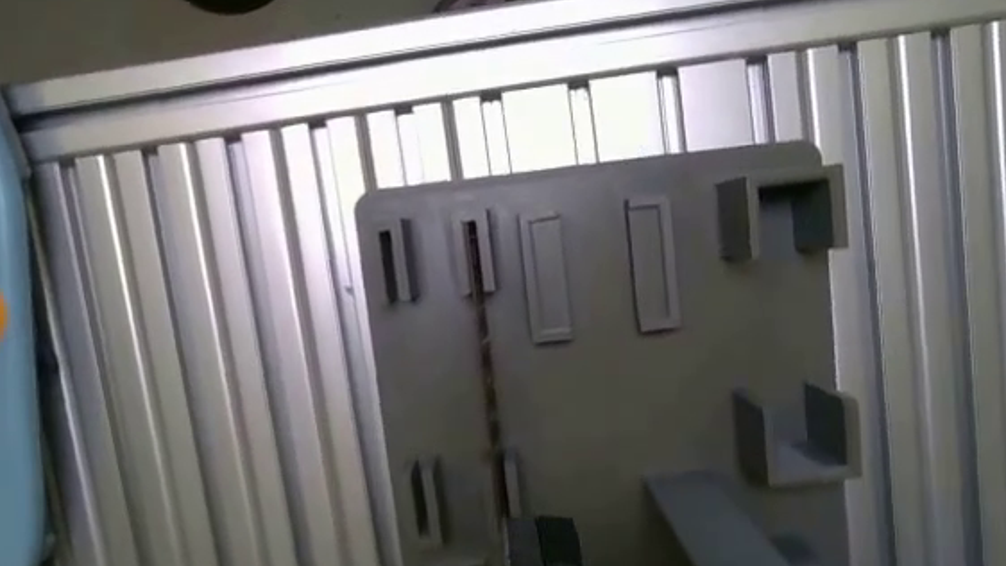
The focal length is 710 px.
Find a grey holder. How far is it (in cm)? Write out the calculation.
Position in the image: (811, 446)
Edges: (737, 441), (856, 429)
Apparent size = √((856 - 737)² + (441 - 429)²) = 120 px
Actual size ≈ 4.9 cm
Depth = focal length · actual size / apparent size = 710 · 4.9 / 120 = 29.0 cm
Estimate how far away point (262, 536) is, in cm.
34.1
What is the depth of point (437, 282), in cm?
31.7
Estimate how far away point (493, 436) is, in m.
0.323
